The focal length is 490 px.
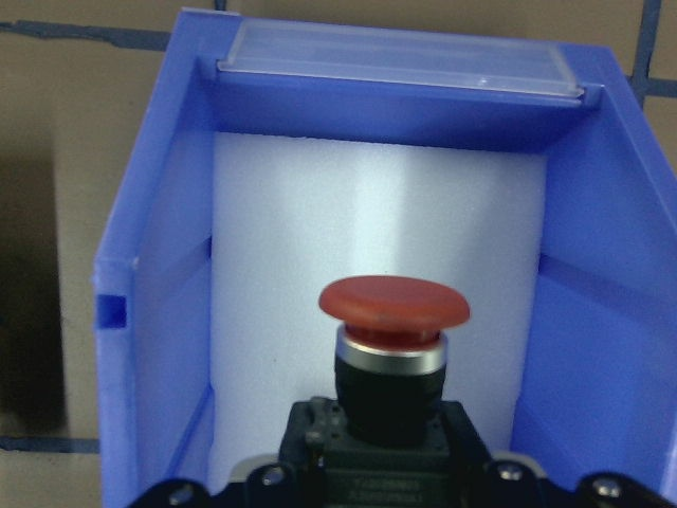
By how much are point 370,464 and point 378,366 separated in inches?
0.91

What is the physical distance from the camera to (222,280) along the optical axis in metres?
0.257

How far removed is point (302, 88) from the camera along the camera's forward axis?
20.8 cm

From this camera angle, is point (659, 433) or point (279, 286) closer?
point (659, 433)

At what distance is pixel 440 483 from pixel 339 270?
151 millimetres

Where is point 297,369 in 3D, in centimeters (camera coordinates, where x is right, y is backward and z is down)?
(-2.3, -26.9, 6.3)

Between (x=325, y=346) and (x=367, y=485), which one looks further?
(x=325, y=346)

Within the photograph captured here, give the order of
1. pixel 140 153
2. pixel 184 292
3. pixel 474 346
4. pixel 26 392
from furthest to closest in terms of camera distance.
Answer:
pixel 26 392 → pixel 474 346 → pixel 184 292 → pixel 140 153

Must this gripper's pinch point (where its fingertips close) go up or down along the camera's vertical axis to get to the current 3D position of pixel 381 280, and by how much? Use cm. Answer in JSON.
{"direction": "up", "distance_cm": 5.0}

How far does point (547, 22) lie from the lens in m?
0.273

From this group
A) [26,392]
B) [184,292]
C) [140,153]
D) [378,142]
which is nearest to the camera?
[140,153]

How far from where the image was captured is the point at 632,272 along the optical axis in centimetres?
19.3

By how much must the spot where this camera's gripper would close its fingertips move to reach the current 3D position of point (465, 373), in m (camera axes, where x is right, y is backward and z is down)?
(0.059, -0.117, 0.009)

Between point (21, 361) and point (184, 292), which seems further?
point (21, 361)

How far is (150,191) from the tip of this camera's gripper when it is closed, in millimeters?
108

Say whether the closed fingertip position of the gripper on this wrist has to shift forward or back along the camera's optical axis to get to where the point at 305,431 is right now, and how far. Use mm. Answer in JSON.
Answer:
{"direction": "back", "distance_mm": 23}

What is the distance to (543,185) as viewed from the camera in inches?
10.21

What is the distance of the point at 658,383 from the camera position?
178 millimetres

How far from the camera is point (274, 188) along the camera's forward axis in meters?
0.251

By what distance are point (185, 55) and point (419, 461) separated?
0.175 m

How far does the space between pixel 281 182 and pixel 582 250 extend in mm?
148

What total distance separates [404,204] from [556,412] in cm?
12.8

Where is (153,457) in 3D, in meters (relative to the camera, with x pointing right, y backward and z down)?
(-0.067, -0.176, 0.073)

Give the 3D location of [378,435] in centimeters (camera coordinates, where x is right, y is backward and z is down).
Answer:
(0.9, -12.5, 4.6)

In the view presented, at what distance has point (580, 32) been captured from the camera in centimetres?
27.5

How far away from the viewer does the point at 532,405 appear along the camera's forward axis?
26.6 centimetres

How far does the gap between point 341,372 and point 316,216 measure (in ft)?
0.441
